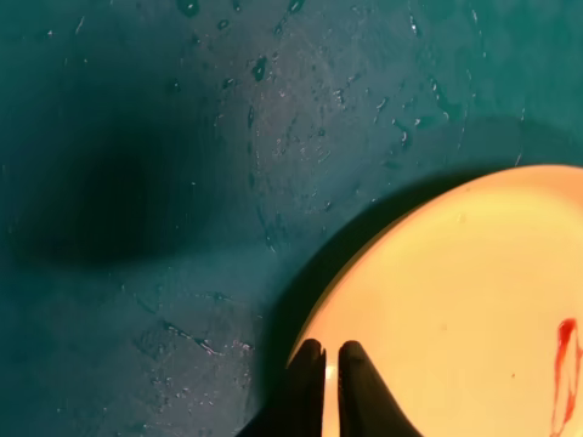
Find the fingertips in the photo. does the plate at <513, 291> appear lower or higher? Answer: higher
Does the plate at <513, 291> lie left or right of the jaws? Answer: right
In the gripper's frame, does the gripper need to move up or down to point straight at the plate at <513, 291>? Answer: down
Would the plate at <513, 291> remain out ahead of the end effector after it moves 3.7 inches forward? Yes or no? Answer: no
